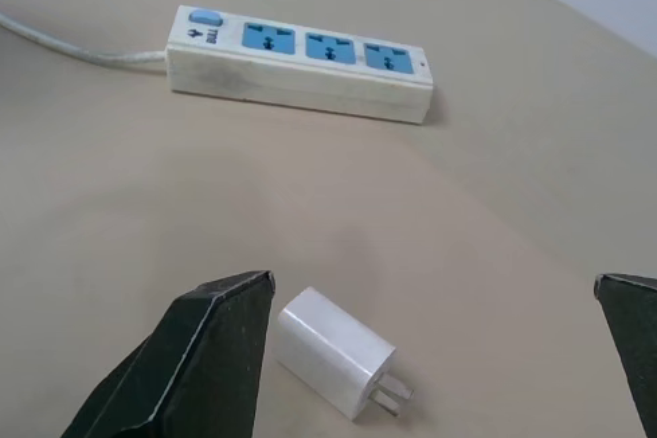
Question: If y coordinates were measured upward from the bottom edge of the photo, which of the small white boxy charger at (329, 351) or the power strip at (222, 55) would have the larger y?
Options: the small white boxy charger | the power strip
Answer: the power strip

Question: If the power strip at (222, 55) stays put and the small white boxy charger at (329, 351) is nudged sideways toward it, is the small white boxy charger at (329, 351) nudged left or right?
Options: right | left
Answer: left

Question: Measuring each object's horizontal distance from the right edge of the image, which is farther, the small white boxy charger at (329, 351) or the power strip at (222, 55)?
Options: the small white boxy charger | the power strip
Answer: the power strip

